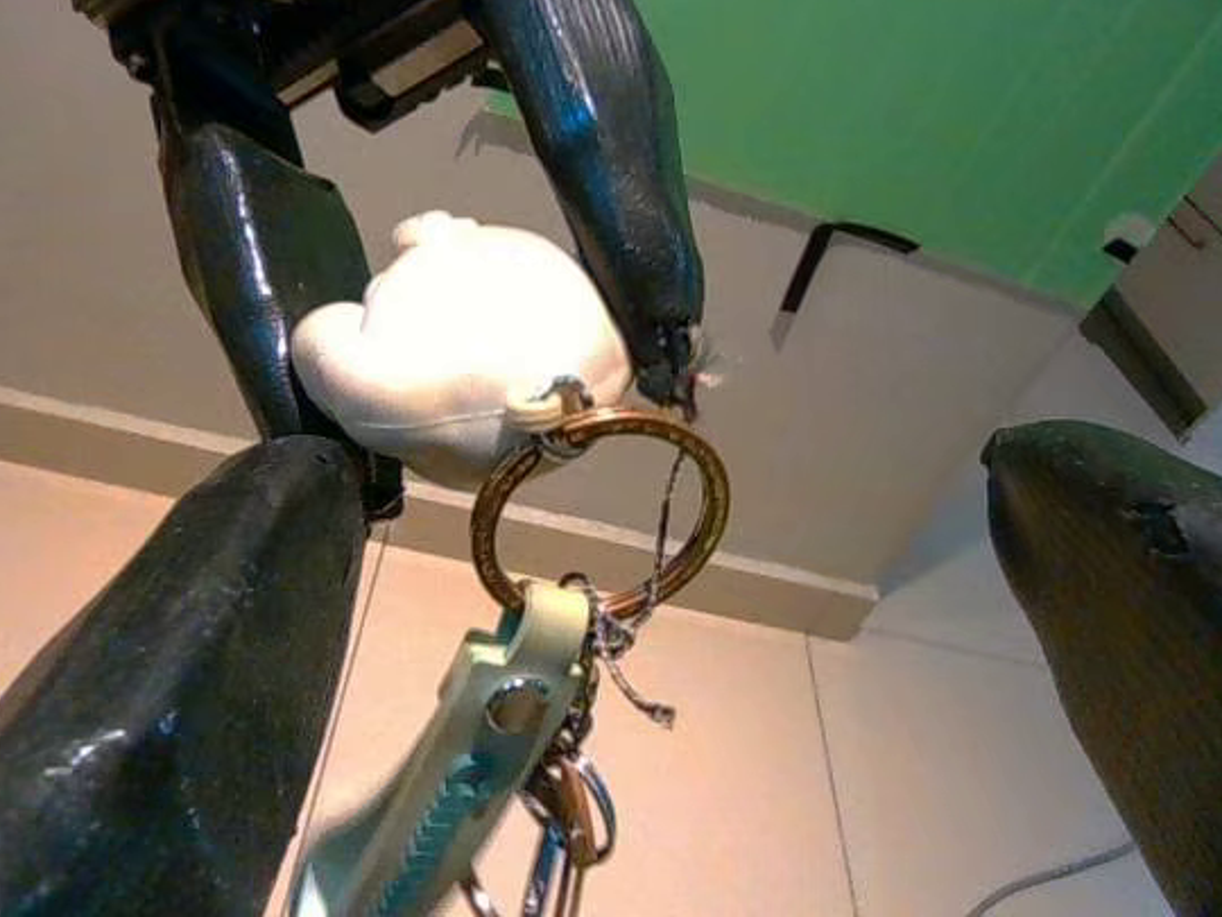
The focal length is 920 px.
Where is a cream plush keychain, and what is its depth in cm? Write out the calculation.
Pixel: (437, 372)
Edges: (372, 449), (567, 253)
Apparent size = √((567 - 372)² + (449 - 253)²) = 276 px
Actual size ≈ 3.2 cm
Distance from the camera = focal length × actual size / apparent size = 920 × 3.2 / 276 = 10.7 cm
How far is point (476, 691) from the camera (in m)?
0.10
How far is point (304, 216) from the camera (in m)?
0.14
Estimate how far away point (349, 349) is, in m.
0.10
